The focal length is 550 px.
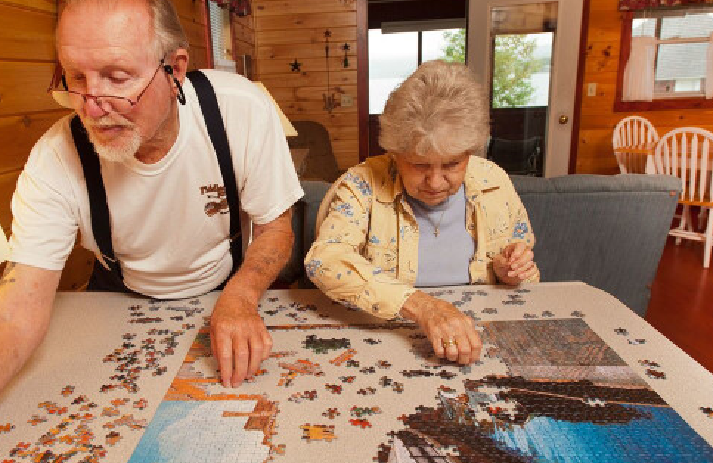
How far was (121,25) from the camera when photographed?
1.18 m

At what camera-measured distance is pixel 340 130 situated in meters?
5.97

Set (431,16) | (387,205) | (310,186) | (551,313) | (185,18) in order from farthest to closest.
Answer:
(431,16)
(185,18)
(310,186)
(387,205)
(551,313)

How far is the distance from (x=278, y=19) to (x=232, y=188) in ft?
15.4

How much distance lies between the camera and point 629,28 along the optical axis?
18.9 feet

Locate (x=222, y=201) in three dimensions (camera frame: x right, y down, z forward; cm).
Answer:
(-38, -8, 150)

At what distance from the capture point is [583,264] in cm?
231

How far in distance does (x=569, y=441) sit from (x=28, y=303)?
106 cm

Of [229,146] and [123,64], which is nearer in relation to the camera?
[123,64]

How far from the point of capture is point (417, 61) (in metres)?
8.74

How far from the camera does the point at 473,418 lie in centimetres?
93

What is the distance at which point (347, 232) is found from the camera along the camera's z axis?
1.57 meters

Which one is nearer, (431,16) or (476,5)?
(476,5)

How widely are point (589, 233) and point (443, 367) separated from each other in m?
1.40

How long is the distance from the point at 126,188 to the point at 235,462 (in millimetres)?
830

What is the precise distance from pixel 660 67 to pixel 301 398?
6.04 m

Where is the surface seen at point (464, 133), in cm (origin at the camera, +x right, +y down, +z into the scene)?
(26, -25, 144)

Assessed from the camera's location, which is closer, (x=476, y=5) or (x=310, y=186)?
(x=310, y=186)

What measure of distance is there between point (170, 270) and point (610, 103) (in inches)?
219

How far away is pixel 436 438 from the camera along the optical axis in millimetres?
879

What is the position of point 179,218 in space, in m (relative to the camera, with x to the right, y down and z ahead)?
(-0.49, -0.03, 1.45)

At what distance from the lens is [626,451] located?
86 centimetres

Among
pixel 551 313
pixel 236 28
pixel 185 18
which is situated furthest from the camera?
pixel 236 28
